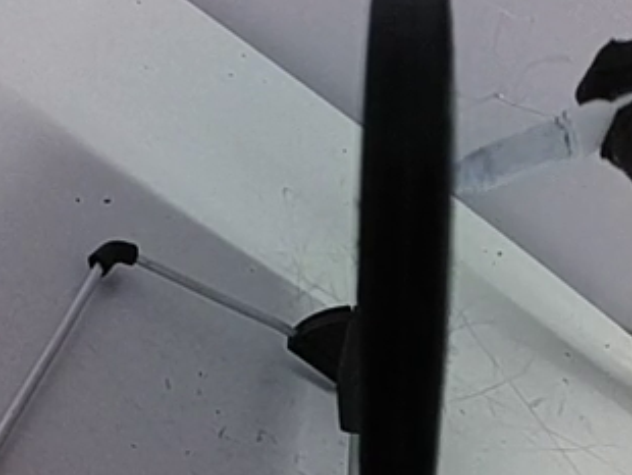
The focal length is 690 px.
d(the spot at pixel (545, 390), the spot at pixel (300, 164)) (centimeters): 25.9
estimated depth of the spot at pixel (300, 164) (centimeters): 55.4
the spot at pixel (213, 298)/the spot at pixel (272, 1) closer to camera: spot at pixel (213, 298)
depth at the spot at pixel (545, 390) (centimeters): 48.6
